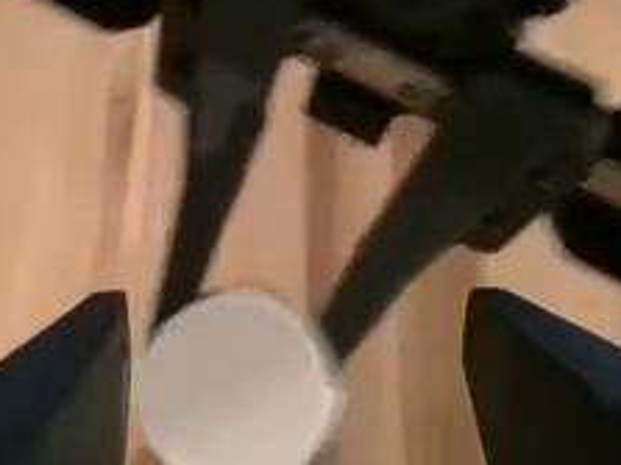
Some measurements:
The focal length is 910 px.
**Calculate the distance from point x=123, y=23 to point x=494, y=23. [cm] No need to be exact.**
Roughly 10 centimeters.

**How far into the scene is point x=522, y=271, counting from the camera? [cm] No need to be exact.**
Roughly 45 centimeters.

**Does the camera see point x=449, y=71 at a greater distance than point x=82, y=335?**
Yes.

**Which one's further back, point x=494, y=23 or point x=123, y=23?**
Point x=123, y=23.

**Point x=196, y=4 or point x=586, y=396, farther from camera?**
Point x=196, y=4.

